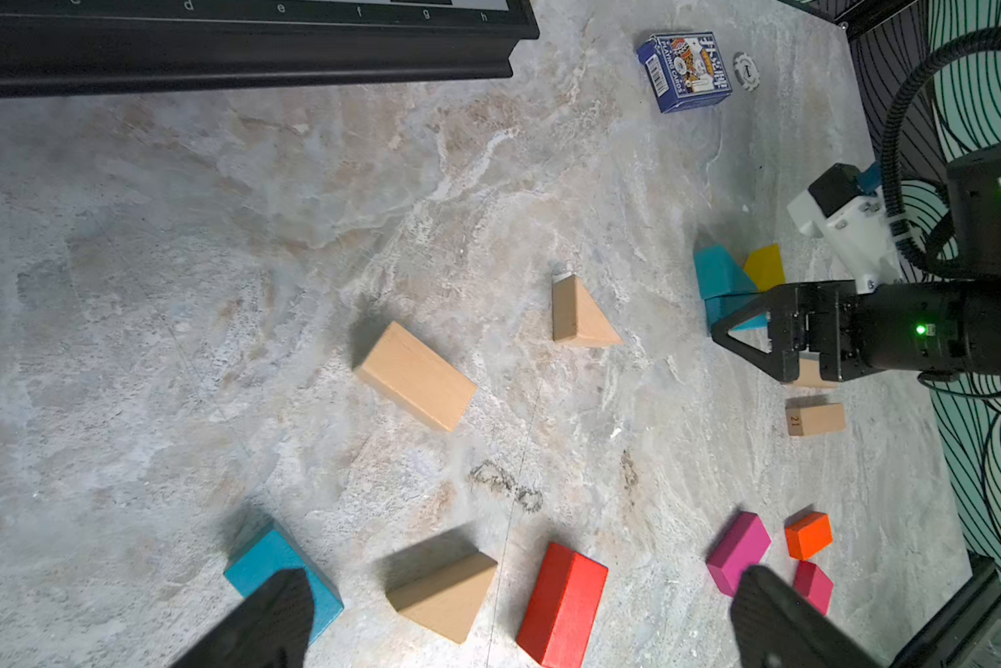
Q1. Which one, the pink cube at pixel [740, 551] or the red block at pixel [564, 603], is not the rightmost of the two?
A1. The red block

Q2. Suppose someone exchanges the positions of the pink cube at pixel [740, 551] and the red block at pixel [564, 603]; where would the pink cube at pixel [740, 551] sit relative to the red block at pixel [564, 603] in the photo, right or left?
A2. Left

